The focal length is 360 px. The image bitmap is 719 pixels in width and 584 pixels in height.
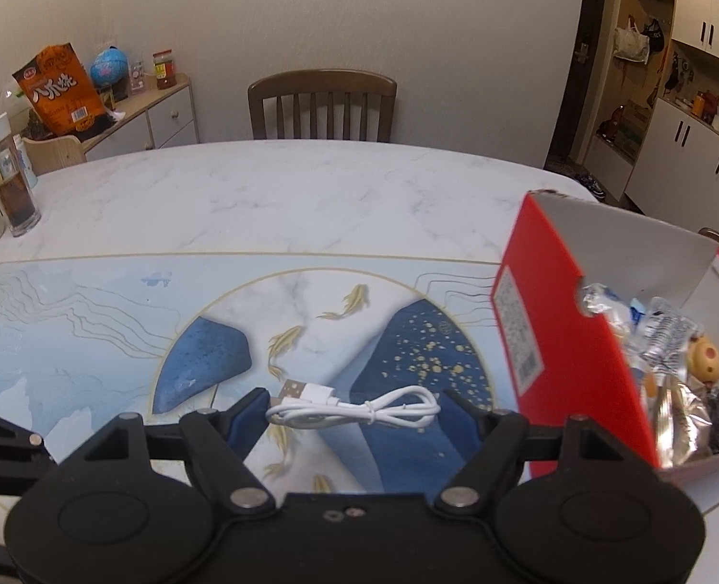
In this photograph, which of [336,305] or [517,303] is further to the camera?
[336,305]

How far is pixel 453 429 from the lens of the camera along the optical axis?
0.390 feet

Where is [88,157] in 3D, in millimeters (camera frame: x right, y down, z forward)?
(-582, -301, 568)

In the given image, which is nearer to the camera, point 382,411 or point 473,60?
point 382,411

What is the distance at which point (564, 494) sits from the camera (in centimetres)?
4.9

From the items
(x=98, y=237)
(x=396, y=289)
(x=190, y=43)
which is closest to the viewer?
(x=396, y=289)

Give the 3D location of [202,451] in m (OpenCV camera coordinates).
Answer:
(-0.036, 0.035, 0.069)

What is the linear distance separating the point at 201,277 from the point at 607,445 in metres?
0.329

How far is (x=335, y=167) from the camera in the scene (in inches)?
18.96

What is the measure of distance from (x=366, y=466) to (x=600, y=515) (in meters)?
0.177

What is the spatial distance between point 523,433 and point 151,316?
29.9 cm

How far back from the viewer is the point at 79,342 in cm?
24.8

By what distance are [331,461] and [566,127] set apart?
3.264 metres

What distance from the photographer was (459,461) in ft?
0.666

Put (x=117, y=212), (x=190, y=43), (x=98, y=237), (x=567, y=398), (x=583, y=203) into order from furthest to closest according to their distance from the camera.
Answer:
(x=190, y=43), (x=117, y=212), (x=98, y=237), (x=583, y=203), (x=567, y=398)

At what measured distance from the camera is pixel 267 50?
926 mm

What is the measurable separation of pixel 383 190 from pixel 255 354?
27.6 centimetres

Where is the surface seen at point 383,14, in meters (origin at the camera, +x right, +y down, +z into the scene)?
(0.073, -0.853, 0.848)

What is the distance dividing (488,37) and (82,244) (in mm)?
1192

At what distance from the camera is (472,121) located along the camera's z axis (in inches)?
42.96

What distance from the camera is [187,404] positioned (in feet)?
0.727

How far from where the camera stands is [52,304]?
0.278 meters
